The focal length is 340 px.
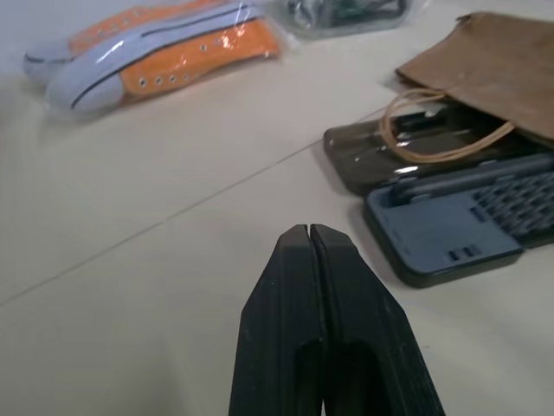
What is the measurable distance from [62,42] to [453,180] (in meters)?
0.449

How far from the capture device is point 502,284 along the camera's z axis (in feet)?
0.669

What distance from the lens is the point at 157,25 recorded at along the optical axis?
0.346 m

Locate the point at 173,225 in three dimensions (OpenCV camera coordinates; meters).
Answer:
(-0.075, 0.011, 0.251)

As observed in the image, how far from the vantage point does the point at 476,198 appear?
0.236m

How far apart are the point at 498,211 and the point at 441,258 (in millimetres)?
62

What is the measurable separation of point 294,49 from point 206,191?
284 millimetres

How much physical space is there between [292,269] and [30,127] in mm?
403

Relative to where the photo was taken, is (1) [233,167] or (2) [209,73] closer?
(1) [233,167]

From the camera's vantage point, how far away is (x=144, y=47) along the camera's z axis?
335 millimetres

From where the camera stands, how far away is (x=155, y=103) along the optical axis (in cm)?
37.6

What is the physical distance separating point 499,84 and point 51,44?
49.2 cm

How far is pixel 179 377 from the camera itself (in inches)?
6.88

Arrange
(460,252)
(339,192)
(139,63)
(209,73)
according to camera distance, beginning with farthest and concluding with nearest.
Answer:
1. (209,73)
2. (139,63)
3. (339,192)
4. (460,252)

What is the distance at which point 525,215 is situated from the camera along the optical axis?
223mm

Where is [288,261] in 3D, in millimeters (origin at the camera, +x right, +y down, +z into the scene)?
(3, 11, 73)

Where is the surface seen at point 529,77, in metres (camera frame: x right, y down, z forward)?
(0.238, -0.125, 0.316)

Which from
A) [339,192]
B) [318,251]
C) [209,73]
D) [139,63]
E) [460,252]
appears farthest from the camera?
[209,73]

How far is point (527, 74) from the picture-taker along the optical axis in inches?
12.56

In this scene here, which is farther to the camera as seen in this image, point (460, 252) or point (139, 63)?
point (139, 63)

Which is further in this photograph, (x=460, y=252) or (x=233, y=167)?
(x=233, y=167)

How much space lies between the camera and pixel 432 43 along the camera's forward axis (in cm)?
44.8

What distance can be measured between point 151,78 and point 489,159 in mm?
323
